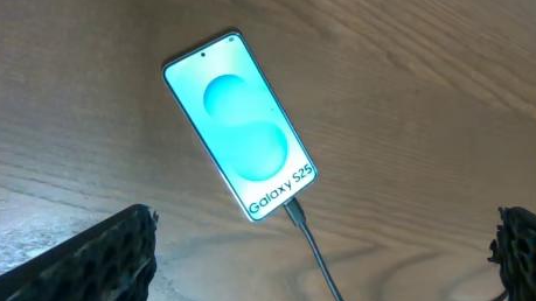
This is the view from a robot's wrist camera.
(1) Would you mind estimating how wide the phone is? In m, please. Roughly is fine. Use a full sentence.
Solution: A gripper closing on the phone needs an opening of about 0.07 meters.
